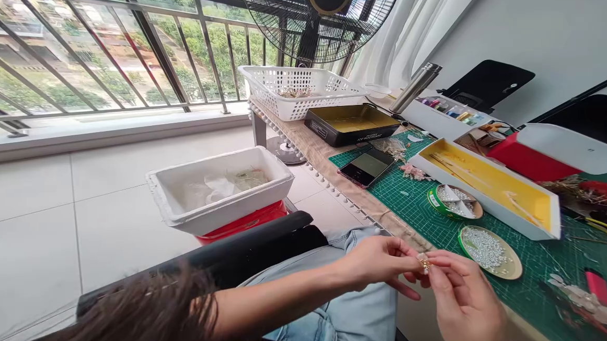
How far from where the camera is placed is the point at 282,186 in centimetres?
51.1

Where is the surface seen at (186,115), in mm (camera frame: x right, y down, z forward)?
(-933, -583, 1375)

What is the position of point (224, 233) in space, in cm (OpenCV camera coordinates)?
(-23.3, 24.7, 51.1)

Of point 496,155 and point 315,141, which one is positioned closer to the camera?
point 315,141

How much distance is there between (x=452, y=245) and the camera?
28.0 centimetres

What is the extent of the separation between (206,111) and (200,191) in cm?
132.3

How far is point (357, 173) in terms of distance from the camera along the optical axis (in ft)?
1.163

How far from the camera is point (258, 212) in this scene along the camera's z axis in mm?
548

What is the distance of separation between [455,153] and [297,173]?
0.771m

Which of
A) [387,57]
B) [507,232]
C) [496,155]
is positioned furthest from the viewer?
[387,57]

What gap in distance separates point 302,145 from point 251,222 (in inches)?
14.68

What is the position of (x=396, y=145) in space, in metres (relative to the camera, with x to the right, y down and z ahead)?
(0.269, -0.095, 0.459)

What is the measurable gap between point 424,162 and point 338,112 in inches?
14.17

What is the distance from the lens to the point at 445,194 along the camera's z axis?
355 millimetres

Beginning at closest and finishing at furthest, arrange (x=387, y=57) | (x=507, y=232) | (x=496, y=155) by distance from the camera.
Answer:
1. (x=507, y=232)
2. (x=496, y=155)
3. (x=387, y=57)

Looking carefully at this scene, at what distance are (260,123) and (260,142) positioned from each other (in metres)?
0.103

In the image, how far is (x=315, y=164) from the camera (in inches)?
16.47

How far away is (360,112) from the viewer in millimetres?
552

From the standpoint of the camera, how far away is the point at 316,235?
1.780ft

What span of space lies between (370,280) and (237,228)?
17.95 inches

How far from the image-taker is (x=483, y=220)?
1.092ft

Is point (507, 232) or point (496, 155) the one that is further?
point (496, 155)

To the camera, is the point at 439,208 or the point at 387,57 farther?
the point at 387,57
